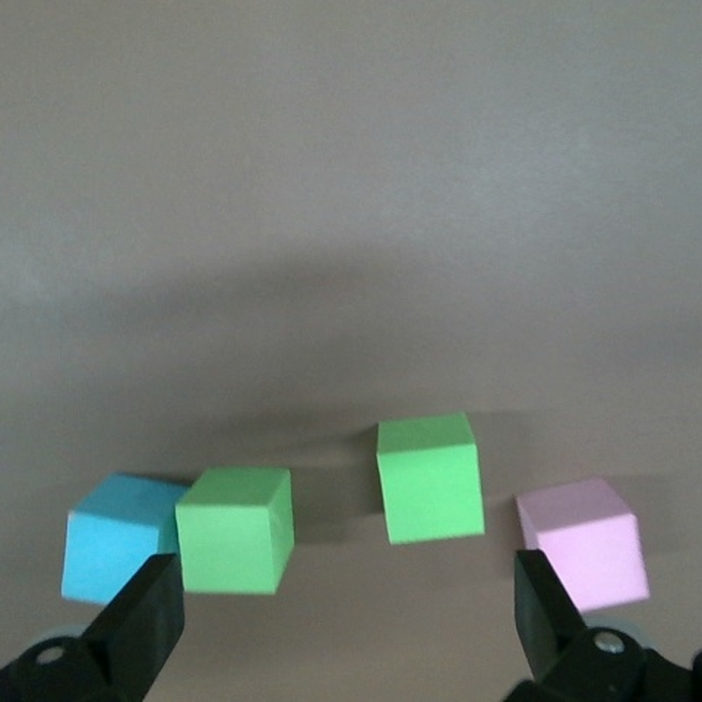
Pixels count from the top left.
If the pink block near <579, 522> were picked up and set down at the green block near <234, 512>, it would have traveled across the image to the left.
The blue block near <122, 525>, compared to the green block near <234, 512>, appears on the left side in the image.
